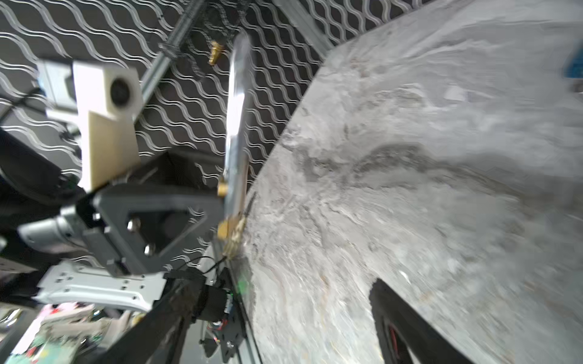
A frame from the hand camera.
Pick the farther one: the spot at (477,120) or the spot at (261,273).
The spot at (261,273).
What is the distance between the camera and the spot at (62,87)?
13.0 cm.
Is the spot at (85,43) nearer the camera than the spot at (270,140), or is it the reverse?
The spot at (85,43).
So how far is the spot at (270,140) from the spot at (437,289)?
62.4 cm.
